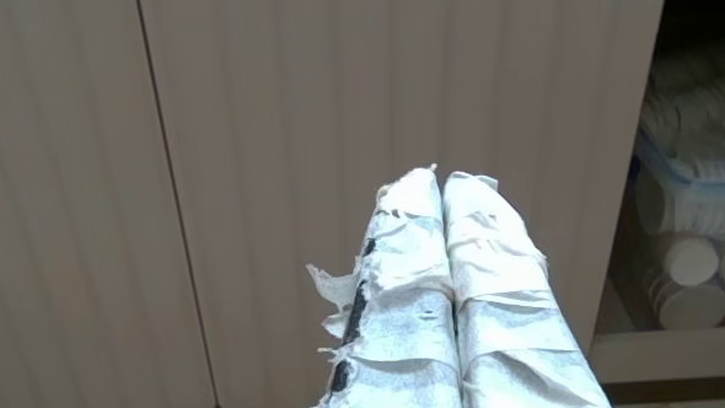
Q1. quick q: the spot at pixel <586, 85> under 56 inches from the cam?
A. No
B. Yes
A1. B

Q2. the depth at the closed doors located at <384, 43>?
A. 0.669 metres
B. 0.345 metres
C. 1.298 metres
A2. A

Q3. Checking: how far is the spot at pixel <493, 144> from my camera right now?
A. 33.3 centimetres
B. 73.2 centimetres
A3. B

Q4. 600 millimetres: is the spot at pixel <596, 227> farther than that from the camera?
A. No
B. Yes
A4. B

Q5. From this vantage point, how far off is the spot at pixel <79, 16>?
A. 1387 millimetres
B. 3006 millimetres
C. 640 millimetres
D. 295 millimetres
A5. C

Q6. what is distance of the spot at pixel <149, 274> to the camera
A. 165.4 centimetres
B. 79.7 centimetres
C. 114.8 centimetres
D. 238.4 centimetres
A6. B

